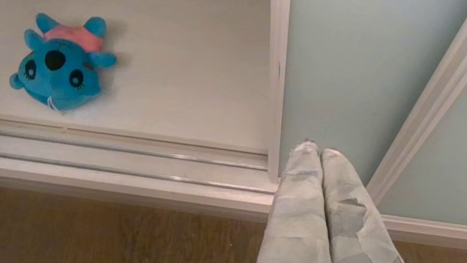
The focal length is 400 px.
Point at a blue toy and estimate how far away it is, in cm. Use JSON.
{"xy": [57, 75], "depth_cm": 62.5}
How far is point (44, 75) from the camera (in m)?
0.619
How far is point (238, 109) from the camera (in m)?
0.699
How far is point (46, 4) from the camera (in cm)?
76.7
